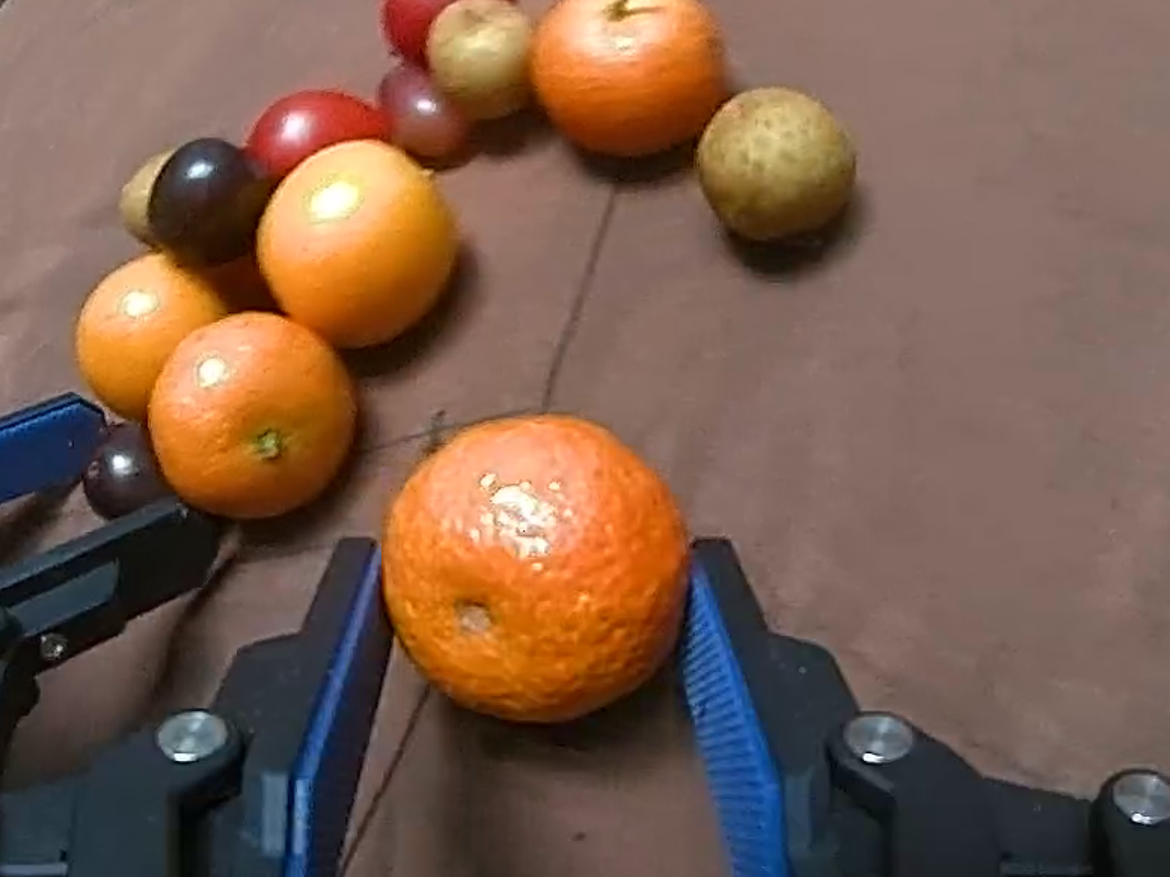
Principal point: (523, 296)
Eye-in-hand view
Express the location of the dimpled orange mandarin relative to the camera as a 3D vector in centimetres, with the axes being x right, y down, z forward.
(0.1, 2.7, 10.1)
